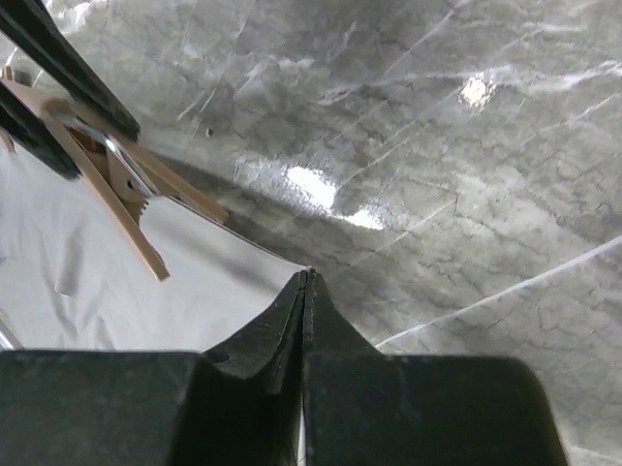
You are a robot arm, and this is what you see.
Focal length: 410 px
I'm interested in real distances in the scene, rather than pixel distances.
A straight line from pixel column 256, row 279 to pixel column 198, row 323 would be 5 centimeters long.
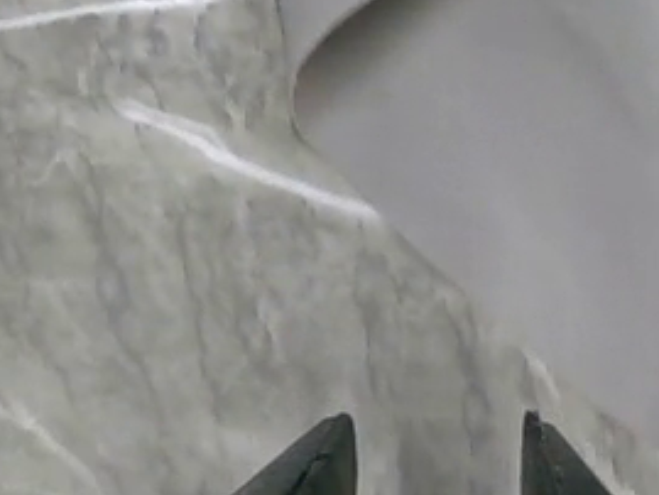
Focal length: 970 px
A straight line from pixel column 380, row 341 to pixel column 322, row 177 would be 3 centimeters long.
